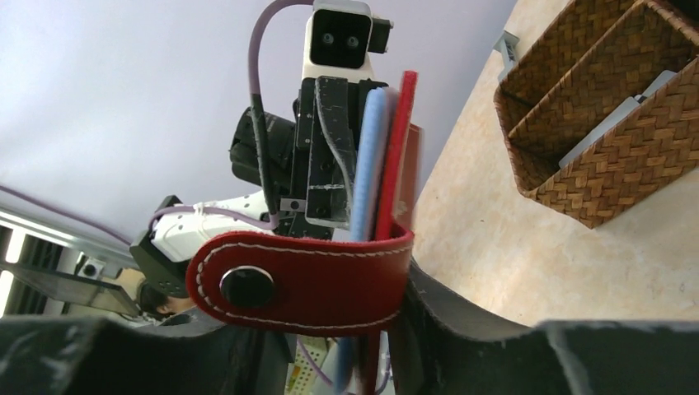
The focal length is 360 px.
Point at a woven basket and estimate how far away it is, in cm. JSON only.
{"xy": [644, 154], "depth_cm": 25.5}
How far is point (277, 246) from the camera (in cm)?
6.9
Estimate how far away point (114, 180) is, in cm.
74.9
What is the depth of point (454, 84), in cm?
74.3
